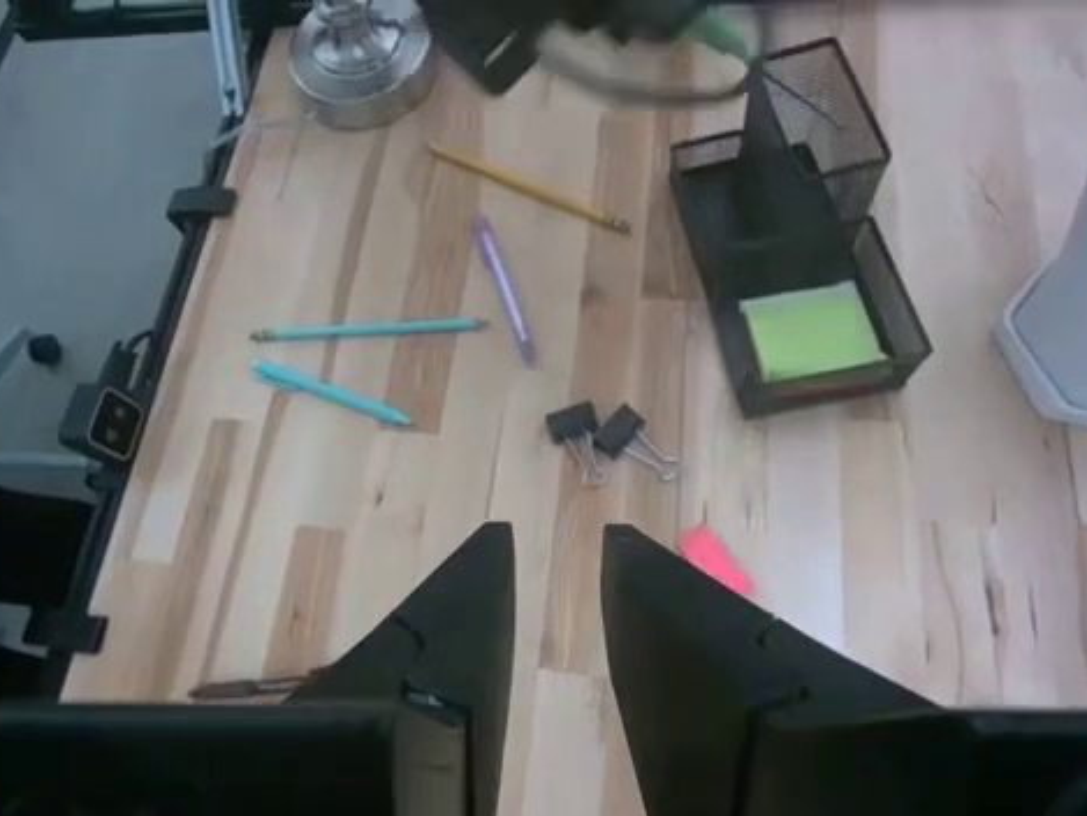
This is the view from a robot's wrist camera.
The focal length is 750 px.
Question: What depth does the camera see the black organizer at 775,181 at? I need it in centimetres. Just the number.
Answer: 49.5

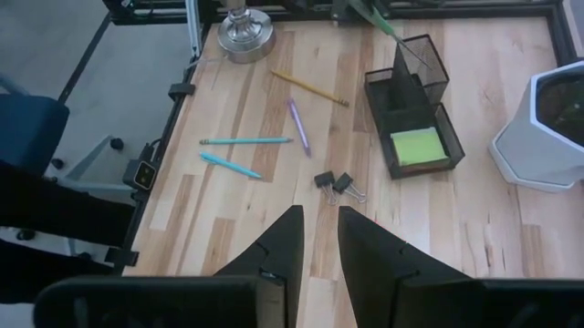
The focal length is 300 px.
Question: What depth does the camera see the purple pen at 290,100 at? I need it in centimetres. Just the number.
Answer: 59.8

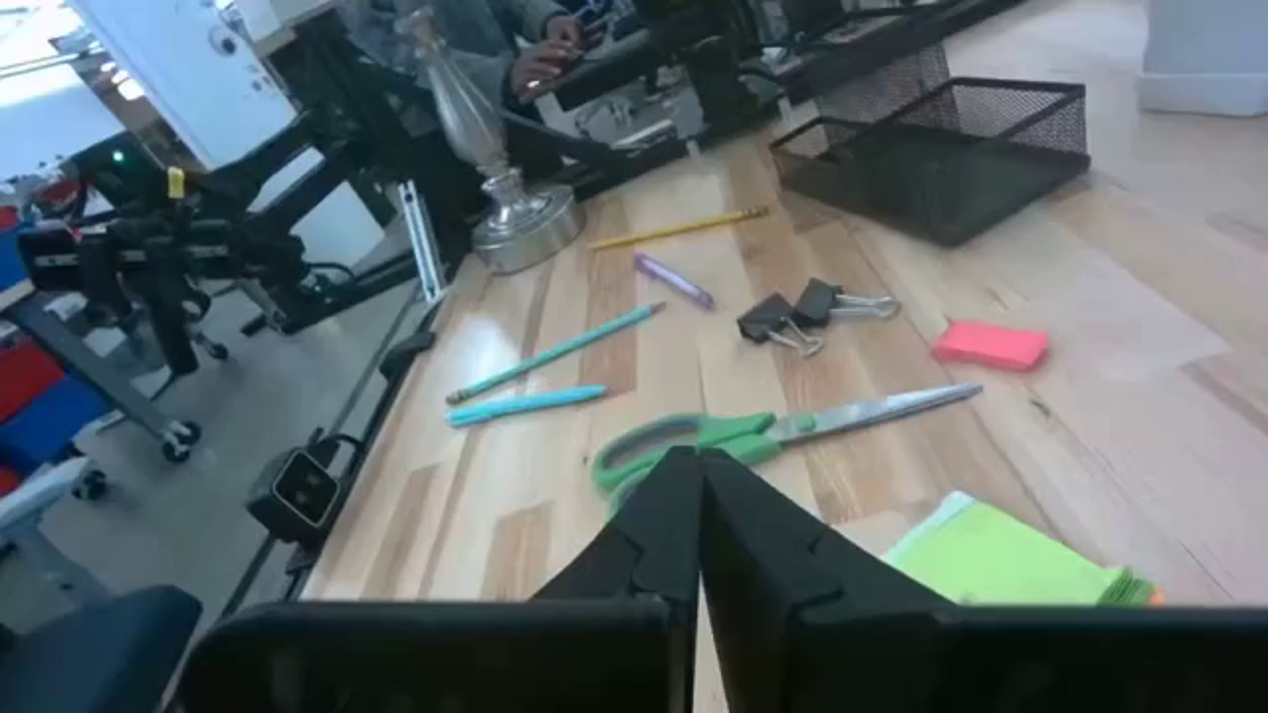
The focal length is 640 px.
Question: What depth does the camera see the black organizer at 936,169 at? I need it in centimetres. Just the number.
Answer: 42.2

